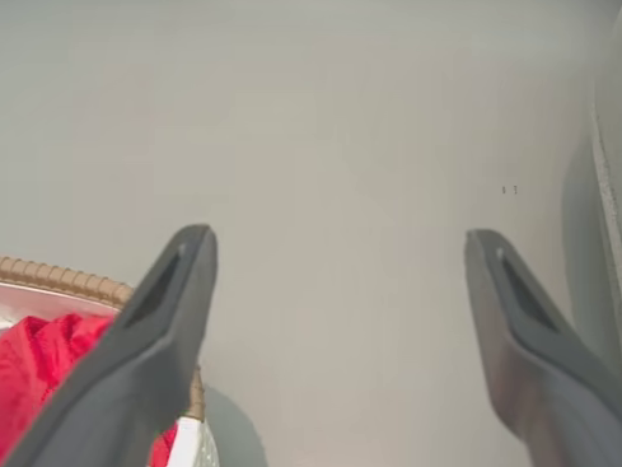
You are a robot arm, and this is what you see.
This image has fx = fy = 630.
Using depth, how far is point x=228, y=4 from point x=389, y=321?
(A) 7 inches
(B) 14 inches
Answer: (B)
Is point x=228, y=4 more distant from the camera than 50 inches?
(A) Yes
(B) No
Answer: (B)
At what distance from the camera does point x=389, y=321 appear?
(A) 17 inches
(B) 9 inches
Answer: (A)
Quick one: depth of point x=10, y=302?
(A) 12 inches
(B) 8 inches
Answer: (A)
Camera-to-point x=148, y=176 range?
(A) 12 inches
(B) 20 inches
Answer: (B)
